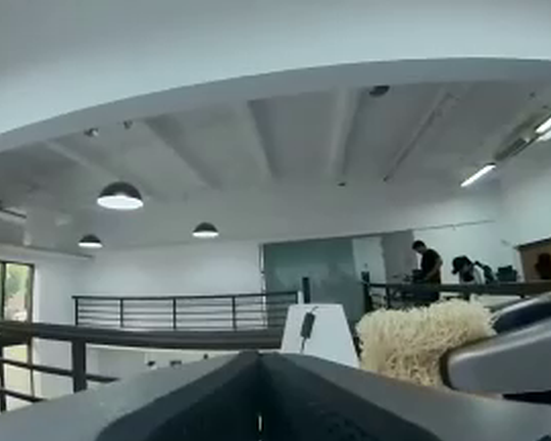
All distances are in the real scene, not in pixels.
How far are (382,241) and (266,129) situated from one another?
151.34 inches

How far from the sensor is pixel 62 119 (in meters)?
1.482

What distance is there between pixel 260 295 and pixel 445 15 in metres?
6.242

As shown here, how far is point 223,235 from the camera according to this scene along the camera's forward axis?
688.5 centimetres

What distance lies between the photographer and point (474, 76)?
1.432 m

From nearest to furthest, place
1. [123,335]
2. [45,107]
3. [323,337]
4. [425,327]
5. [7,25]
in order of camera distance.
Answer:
[425,327] < [323,337] < [123,335] < [45,107] < [7,25]

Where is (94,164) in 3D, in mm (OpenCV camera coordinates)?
(-3218, -984, 4932)

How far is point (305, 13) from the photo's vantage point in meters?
1.418

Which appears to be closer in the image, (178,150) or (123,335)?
(123,335)

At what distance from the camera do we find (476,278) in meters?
4.043

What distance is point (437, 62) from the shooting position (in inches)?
52.54

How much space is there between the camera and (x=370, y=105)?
14.296 ft

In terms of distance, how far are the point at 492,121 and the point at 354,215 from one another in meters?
3.369

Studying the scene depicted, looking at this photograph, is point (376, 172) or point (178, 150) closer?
point (178, 150)

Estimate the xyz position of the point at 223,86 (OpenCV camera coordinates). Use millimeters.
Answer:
(-253, -663, 1430)

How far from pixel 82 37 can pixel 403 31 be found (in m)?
1.898

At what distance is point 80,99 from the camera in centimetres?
146.0

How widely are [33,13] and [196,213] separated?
5503 millimetres

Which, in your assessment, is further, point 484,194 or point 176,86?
point 484,194

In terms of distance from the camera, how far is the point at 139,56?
147.1 cm

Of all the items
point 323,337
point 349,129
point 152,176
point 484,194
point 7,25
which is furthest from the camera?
point 484,194

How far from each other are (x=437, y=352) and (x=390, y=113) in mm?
5048

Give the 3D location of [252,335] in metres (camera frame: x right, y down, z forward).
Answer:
(-0.092, 0.472, 1.222)
